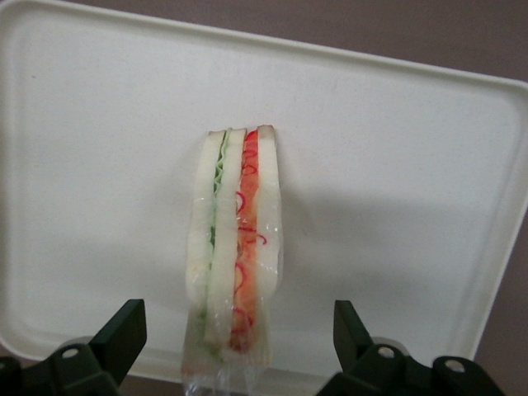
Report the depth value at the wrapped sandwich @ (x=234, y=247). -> The wrapped sandwich @ (x=234, y=247) sits about 167 millimetres away.
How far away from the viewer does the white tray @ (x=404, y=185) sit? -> Its depth is about 231 millimetres.
